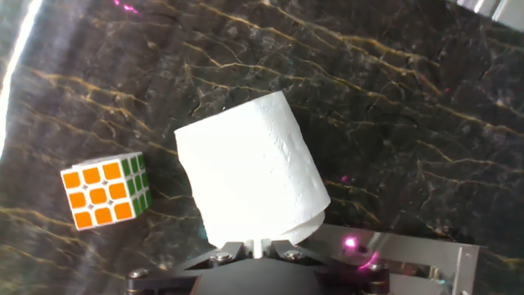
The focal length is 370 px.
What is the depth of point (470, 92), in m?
0.372
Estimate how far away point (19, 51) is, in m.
0.362
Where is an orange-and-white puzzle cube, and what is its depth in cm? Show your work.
Pixel: (106, 183)
Edges: (100, 158), (114, 222)
Span in pixels = sqrt((114 - 100)^2 + (222 - 158)^2) = 66 px
True span: about 5.8 cm
Distance = focal length * true span / span in pixels = 370 * 5.8 / 66 = 32.5 cm
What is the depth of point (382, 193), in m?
0.385
